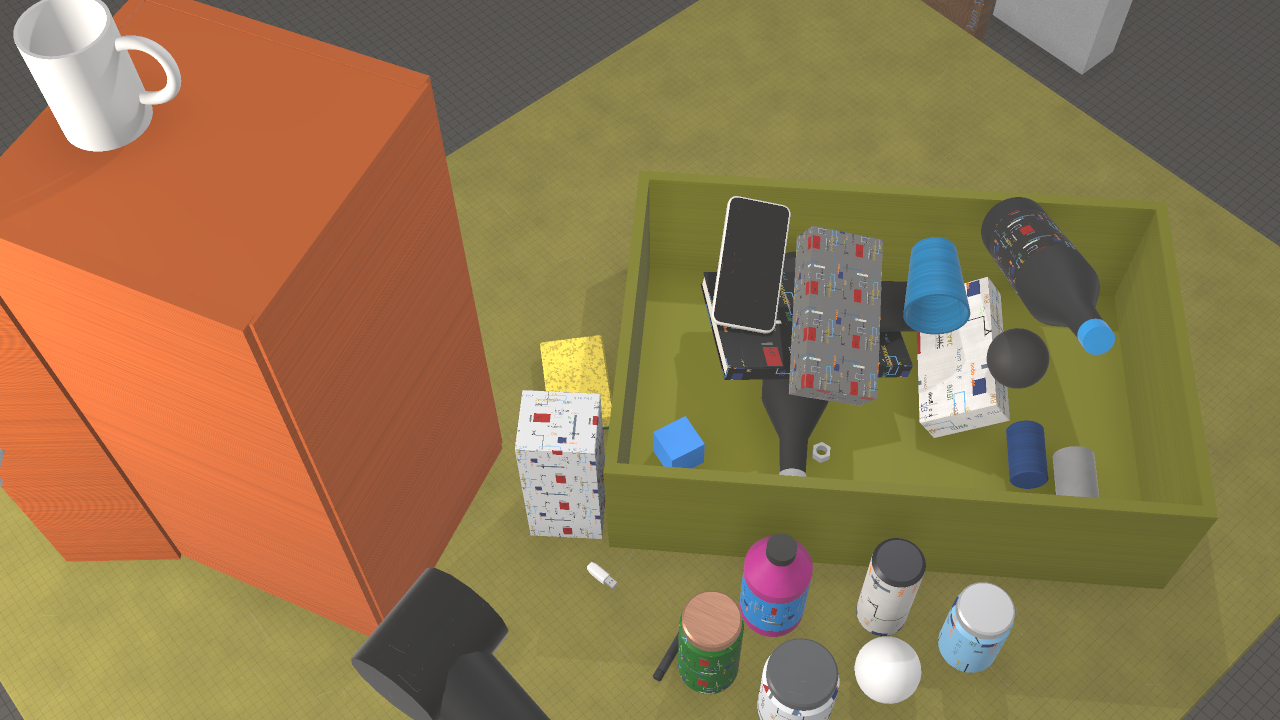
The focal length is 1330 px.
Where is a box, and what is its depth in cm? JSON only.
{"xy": [836, 316], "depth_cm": 141.0}
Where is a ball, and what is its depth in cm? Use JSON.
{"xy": [887, 670], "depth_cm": 132.1}
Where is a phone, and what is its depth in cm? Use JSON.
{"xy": [750, 265], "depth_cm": 148.6}
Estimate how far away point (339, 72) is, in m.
1.062
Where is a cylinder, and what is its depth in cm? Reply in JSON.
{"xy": [1027, 454], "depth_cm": 147.7}
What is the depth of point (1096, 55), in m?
3.125
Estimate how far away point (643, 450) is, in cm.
153.3
